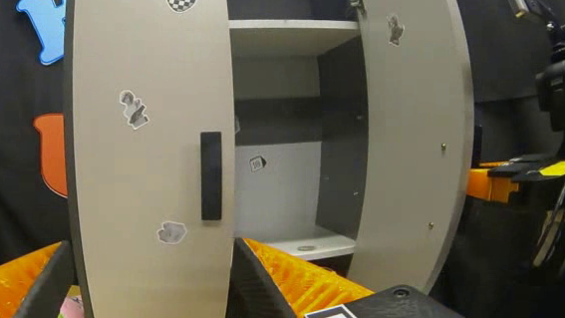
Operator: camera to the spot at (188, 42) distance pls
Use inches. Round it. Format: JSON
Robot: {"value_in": 16}
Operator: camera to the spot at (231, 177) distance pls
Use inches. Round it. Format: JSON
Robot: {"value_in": 18}
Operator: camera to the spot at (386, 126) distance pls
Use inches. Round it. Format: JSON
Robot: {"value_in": 19}
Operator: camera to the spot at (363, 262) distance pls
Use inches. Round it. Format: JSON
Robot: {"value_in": 21}
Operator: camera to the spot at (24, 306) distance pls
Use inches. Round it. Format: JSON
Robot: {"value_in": 3}
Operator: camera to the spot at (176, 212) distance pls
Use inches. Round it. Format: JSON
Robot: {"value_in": 18}
